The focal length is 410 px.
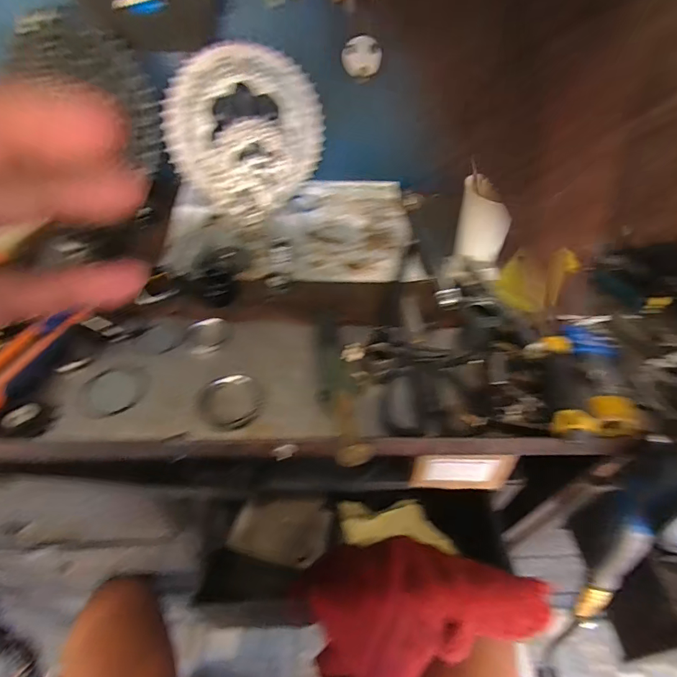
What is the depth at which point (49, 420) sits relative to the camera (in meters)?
0.327

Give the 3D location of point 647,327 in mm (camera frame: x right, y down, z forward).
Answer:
(338, -13, 447)

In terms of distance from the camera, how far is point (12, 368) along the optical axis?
332 millimetres

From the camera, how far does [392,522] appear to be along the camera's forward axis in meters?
0.483

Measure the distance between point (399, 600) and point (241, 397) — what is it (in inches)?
9.27

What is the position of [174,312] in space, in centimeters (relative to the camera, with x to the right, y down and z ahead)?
(-16.3, -2.6, 40.8)

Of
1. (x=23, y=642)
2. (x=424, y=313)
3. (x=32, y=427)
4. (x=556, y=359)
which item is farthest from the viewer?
(x=23, y=642)

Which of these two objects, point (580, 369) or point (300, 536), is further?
point (300, 536)

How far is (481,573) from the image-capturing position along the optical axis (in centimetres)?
39.4

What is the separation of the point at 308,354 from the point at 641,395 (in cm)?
29.7

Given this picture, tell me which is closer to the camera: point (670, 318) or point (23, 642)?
point (670, 318)

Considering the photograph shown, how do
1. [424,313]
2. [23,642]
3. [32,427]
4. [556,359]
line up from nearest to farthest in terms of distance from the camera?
1. [32,427]
2. [556,359]
3. [424,313]
4. [23,642]

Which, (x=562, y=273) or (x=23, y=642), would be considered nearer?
(x=562, y=273)

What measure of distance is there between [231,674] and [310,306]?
953mm

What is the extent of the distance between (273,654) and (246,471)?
0.826m

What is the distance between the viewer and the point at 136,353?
381 millimetres

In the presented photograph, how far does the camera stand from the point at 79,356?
1.197ft

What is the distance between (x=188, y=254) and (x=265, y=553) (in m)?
0.365

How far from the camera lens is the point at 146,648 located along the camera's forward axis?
54.1cm

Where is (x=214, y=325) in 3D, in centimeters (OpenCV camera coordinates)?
(-12.1, -1.2, 39.9)

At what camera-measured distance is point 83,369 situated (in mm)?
358

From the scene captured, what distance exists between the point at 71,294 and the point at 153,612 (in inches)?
25.70

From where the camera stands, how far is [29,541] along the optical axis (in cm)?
51.6
